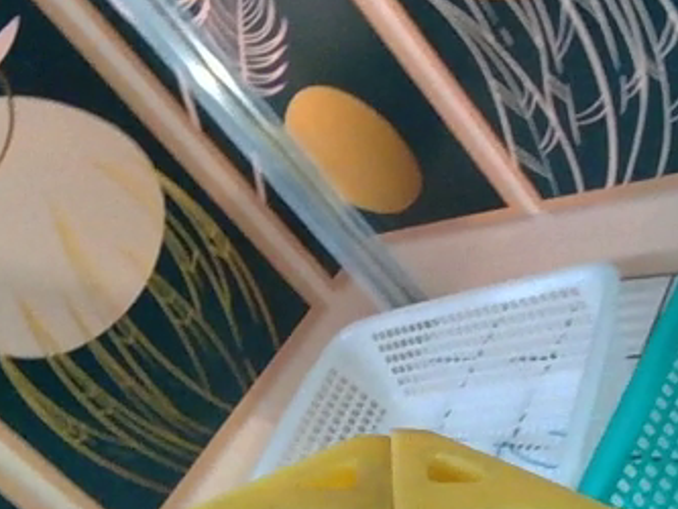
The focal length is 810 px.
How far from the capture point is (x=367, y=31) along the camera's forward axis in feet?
2.41

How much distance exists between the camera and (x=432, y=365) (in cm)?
82.6

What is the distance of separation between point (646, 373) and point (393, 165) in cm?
40.3

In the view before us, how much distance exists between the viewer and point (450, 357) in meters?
0.81

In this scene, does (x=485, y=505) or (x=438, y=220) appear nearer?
(x=485, y=505)

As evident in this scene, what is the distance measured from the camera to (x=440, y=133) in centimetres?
78.3

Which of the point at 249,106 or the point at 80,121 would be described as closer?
the point at 80,121

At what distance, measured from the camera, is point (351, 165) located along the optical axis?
2.973 ft

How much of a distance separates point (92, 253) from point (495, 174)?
16.10 inches

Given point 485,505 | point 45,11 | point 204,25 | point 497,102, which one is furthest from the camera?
point 204,25

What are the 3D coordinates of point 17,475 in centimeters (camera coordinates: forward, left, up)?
(75.9, 29.1, -19.9)

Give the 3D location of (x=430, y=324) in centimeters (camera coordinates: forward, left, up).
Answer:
(79.2, -9.0, -6.7)

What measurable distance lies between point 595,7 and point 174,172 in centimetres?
48.2

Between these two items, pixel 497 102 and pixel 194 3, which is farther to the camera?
pixel 194 3

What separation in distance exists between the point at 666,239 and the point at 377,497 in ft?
2.32

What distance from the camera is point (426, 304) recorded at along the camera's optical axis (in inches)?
30.87

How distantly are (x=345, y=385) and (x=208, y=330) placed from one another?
0.525 feet

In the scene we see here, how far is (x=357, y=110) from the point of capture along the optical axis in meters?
0.83

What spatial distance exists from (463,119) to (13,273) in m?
0.45

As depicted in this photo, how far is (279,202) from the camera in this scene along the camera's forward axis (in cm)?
94.9

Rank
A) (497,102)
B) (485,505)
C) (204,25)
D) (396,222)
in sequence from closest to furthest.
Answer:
(485,505) → (497,102) → (204,25) → (396,222)

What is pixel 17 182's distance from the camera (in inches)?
30.71

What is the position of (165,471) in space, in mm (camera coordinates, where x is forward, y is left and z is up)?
(841, 174, -217)
